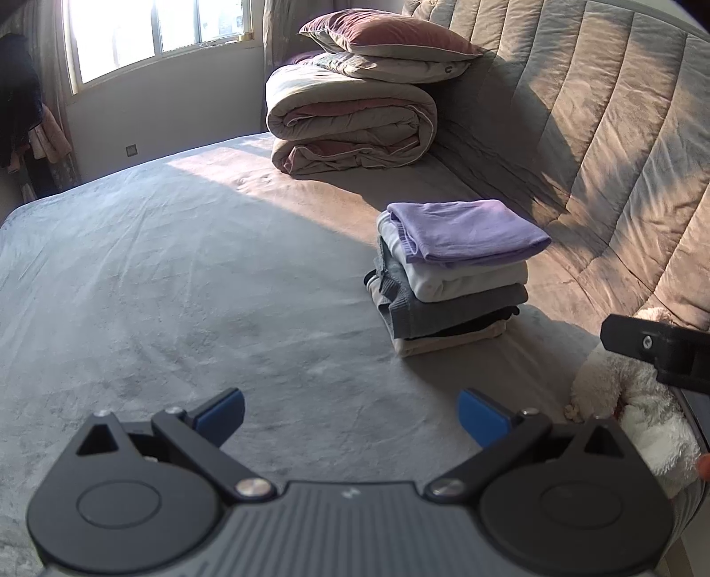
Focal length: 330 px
[request] Next: the spot at pixel (572, 418) or the spot at pixel (305, 39), which is closer to the camera?
[reply] spot at pixel (572, 418)
[request] Next: the spot at pixel (113, 314) or the spot at pixel (414, 535), which is closer to the camera?
[reply] spot at pixel (414, 535)
[request] Next: the spot at pixel (285, 185) or the spot at pixel (213, 225), which is closer to the camera?
[reply] spot at pixel (213, 225)
[request] Estimate the distance from the camera to the spot at pixel (274, 97). Use inches. Just the number.
[reply] 32.5
